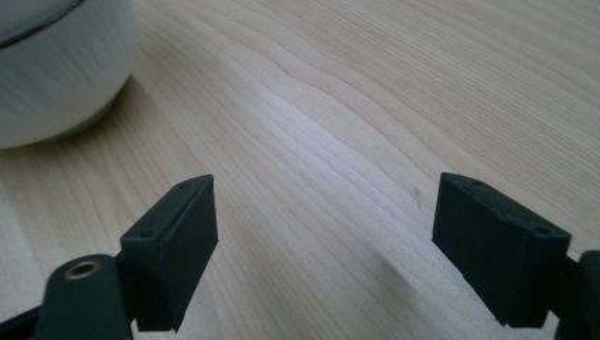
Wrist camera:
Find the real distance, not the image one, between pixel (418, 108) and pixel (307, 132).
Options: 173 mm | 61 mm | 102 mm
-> 61 mm
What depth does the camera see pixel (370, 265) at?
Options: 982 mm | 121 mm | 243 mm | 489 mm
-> 121 mm
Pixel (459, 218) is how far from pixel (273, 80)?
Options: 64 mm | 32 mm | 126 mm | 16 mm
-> 126 mm
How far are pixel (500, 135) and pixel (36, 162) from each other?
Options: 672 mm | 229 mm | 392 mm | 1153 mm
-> 229 mm
